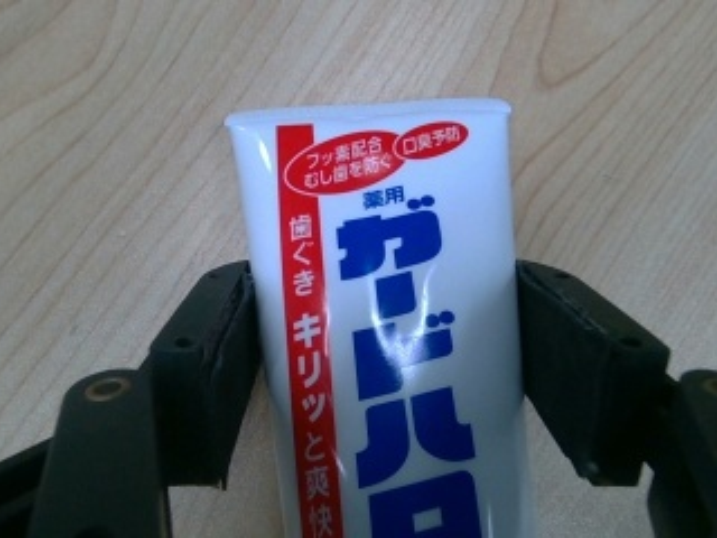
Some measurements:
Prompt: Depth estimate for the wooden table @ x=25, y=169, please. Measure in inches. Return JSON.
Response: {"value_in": 4.3}

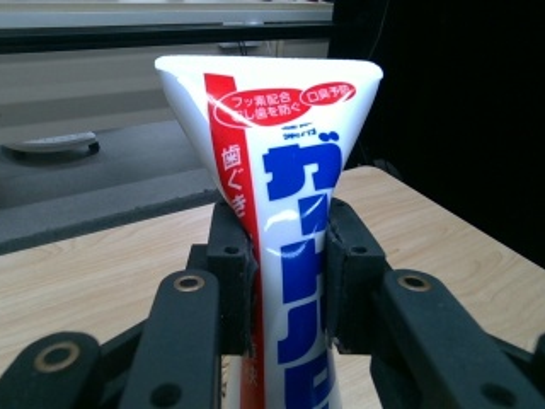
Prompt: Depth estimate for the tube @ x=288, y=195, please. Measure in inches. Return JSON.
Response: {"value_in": 3.4}

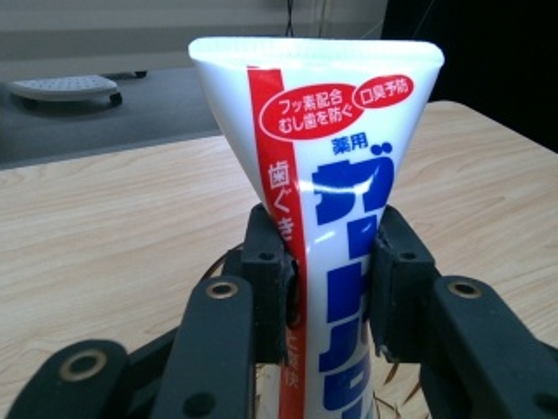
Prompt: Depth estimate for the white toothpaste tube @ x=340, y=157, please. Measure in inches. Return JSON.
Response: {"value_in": 3.2}

